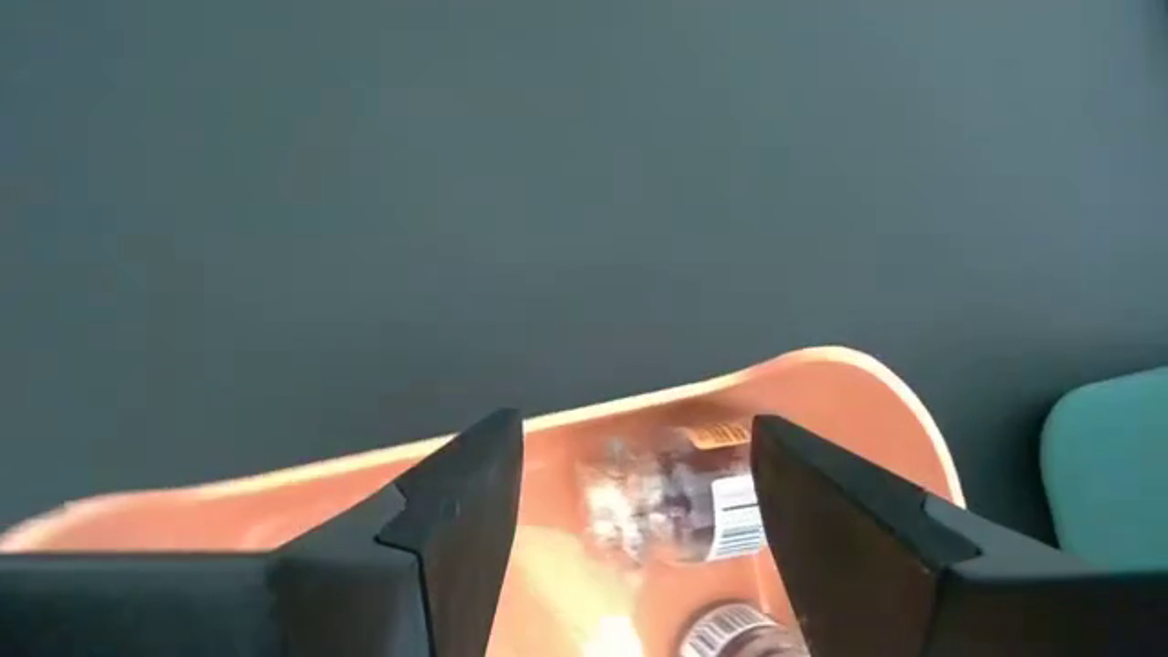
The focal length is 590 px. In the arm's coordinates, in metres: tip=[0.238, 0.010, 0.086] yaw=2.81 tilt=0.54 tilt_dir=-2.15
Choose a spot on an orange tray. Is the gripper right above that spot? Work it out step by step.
Orange tray: pixel (577, 610)
Going straight down, the gripper lands at: (579, 430)
Error right in the image ≈ 0.001 m
Error up in the image ≈ -0.058 m
Image right, in the arm's axes = (cos(yaw), sin(yaw)) = (cos(2.81), sin(2.81)) = (-0.946, 0.326)
Image up, in the arm's axes = (-sin(yaw), cos(yaw)) = (-0.326, -0.946)
Move = error right * image right + error up * image up = 0.001 * (-0.946, 0.326) + (-0.058) * (-0.326, -0.946) = (0.018, 0.055) m
New position = tip + move = (0.238, 0.010) + (0.018, 0.055) = (0.256, 0.065) m
Length of the move = sqrt(0.018^2 + 0.055^2) = 0.058 m
Lined up (within 0.02 m)? 0.058 >= 0.02, so no
